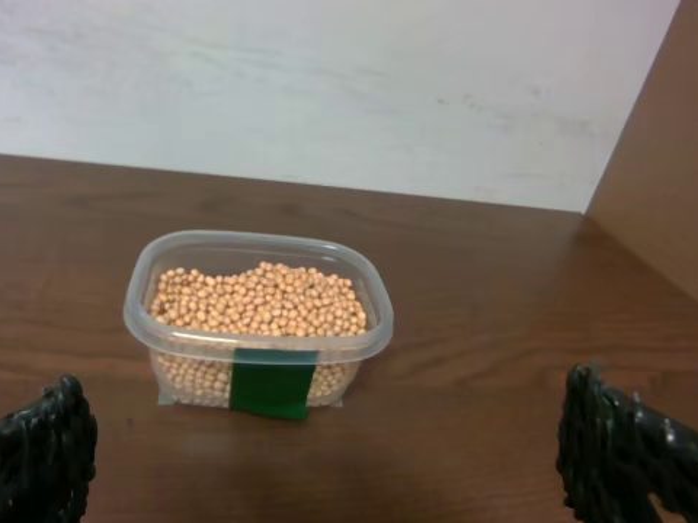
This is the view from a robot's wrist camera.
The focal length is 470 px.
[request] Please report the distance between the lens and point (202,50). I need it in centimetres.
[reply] The camera is 51.7 cm from point (202,50).
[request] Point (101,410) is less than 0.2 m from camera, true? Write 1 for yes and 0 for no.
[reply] 0
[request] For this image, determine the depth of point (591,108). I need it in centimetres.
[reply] Roughly 66.9 cm from the viewpoint.
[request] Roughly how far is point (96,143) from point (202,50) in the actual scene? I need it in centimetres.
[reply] Around 16.9 cm, point to point.
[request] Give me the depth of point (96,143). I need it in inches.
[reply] Its depth is about 21.3 in.
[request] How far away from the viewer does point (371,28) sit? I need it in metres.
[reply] Somewhere near 0.548 m.
